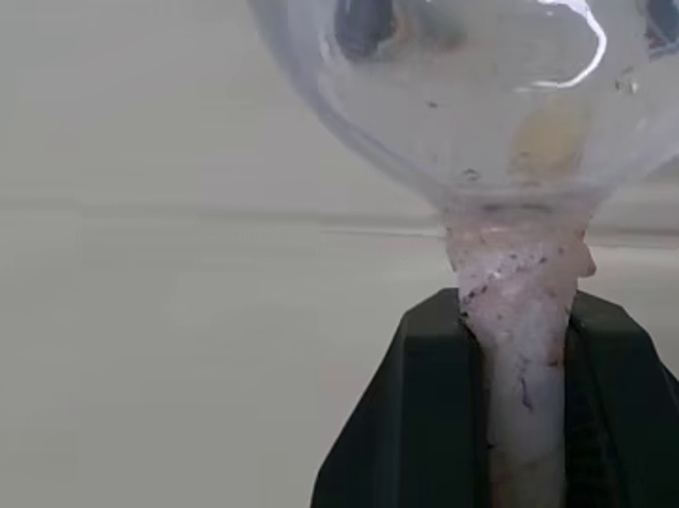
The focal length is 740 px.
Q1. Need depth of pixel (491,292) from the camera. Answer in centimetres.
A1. 7.8 centimetres

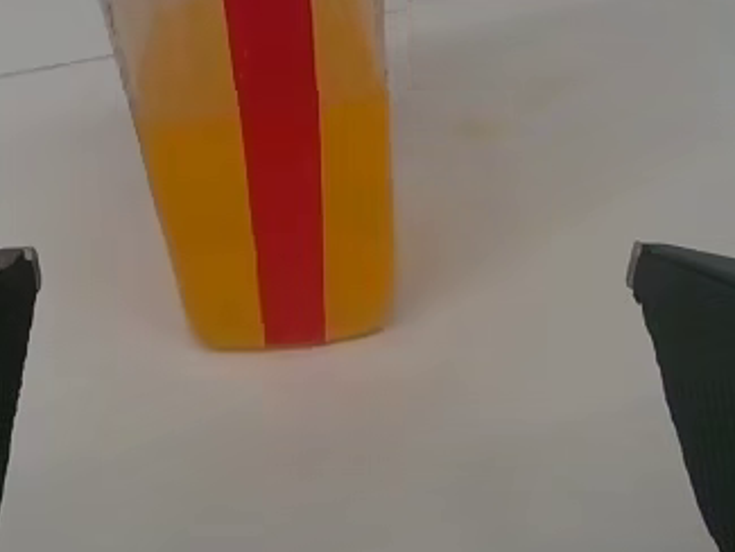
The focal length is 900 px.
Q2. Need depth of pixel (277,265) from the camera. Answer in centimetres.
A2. 17.0 centimetres

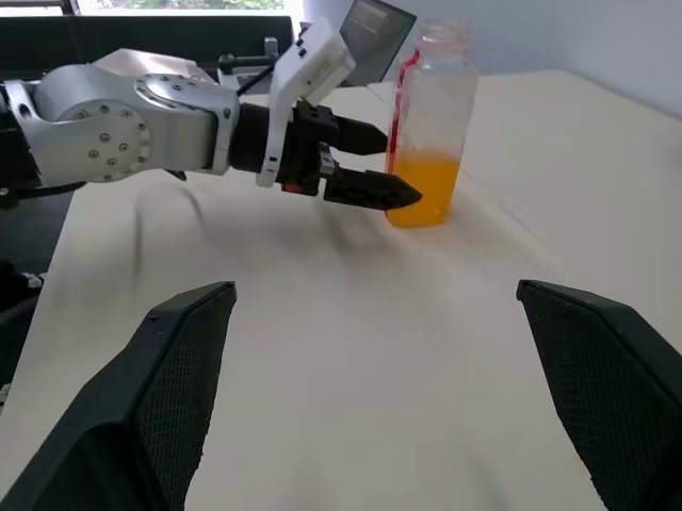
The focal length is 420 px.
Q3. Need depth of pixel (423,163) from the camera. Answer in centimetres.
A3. 32.8 centimetres

